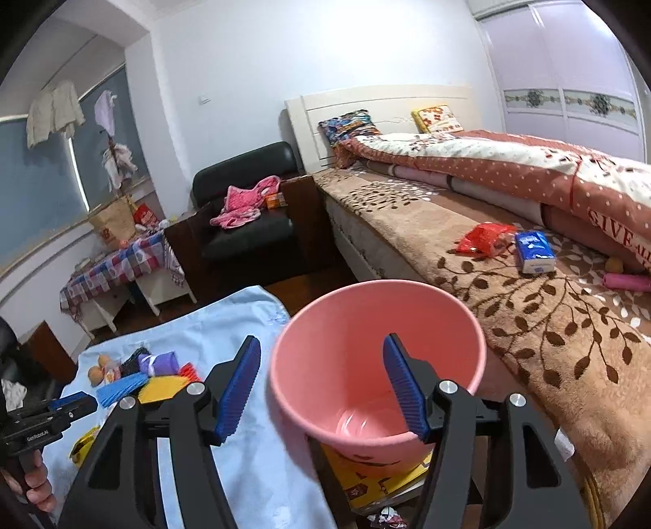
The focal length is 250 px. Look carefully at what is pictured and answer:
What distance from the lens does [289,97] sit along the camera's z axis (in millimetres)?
1554

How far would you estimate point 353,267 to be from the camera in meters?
1.10

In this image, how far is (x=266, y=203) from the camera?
154.1 cm

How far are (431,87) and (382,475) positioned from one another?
243.3 cm

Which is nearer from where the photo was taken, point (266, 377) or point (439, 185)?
point (266, 377)

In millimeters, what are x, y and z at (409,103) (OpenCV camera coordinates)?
(690, -1387, 1587)

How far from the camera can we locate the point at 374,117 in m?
1.60

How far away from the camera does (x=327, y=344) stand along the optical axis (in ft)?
1.08

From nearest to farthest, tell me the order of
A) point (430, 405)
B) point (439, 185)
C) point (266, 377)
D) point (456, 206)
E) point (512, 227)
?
point (430, 405)
point (266, 377)
point (512, 227)
point (456, 206)
point (439, 185)

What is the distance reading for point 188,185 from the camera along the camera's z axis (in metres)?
1.67

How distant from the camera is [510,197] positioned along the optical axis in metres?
0.40

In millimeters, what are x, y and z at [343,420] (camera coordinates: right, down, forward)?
(33, 243, 370)

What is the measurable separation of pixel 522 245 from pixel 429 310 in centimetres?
18.1

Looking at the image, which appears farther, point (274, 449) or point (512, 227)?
point (512, 227)

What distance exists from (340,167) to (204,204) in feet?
3.31

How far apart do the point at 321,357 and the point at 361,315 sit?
0.258ft

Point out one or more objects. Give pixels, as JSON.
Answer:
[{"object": "pink bucket", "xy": [379, 366]}, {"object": "bed", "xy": [549, 326]}]

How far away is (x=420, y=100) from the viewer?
1582 mm
